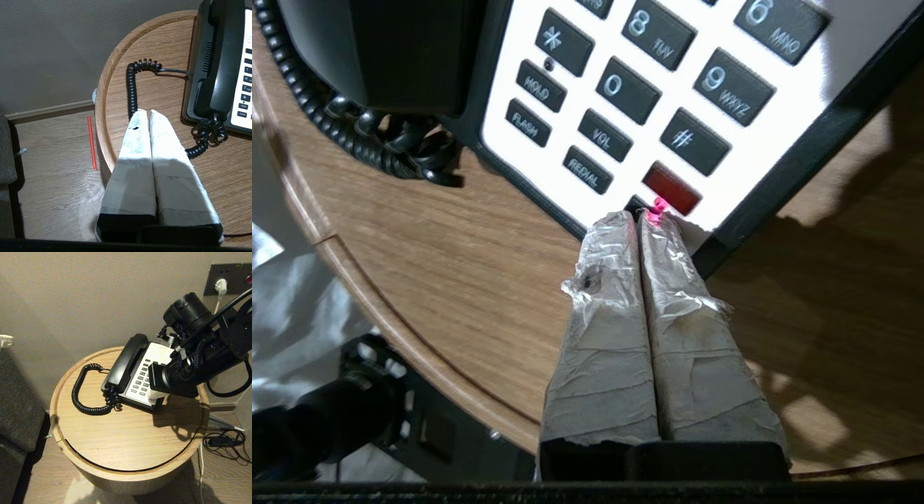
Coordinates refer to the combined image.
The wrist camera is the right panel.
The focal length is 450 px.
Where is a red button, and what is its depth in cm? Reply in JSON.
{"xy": [671, 190], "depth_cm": 10.7}
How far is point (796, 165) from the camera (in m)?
0.09
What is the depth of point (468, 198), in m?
0.20
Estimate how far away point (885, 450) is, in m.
0.15
